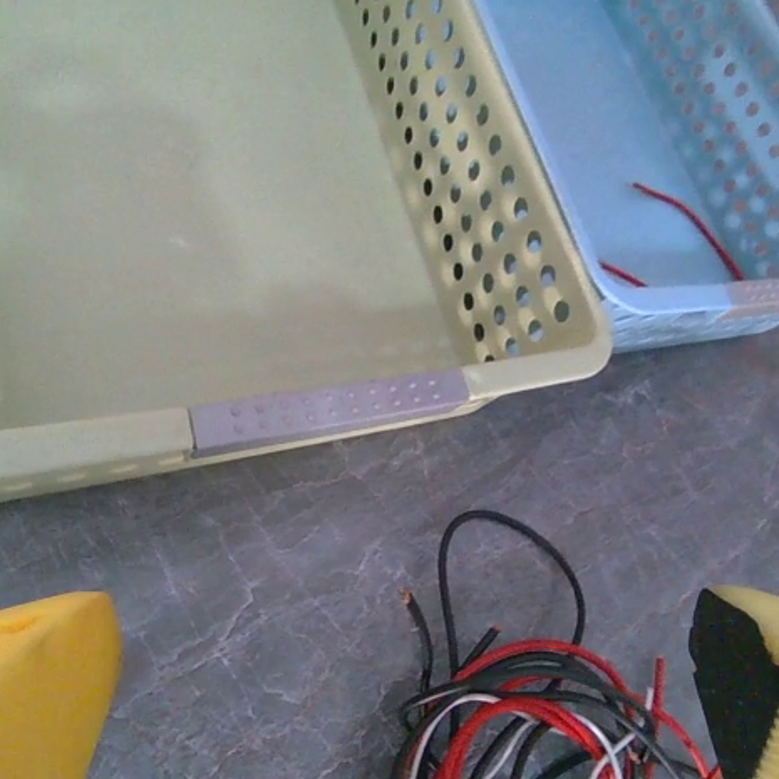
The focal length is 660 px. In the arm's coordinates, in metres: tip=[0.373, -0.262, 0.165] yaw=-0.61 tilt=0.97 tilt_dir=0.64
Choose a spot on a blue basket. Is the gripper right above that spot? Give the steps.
Blue basket: pixel (665, 82)
Where the gripper would land: (221, 666)
Gap right in the picture ≈ 0.243 m
Gap up in the picture ≈ 0.349 m
Picture right, in the arm's axes = (cos(yaw), sin(yaw)) = (cos(-0.61), sin(-0.61)) = (0.820, -0.573)
Picture up, in the arm's axes = (-sin(yaw), cos(yaw)) = (0.573, 0.820)
Move = gap right × picture right + gap up × picture up = 0.243 × (0.820, -0.573) + 0.349 × (0.573, 0.820) = (0.399, 0.147) m
Goal = tip + move = (0.373, -0.262) + (0.399, 0.147) = (0.772, -0.115) m
Length of the move = √(0.399² + 0.147²) = 0.425 m
Lined up (within 0.02 m)? 0.425 ≥ 0.02, so no
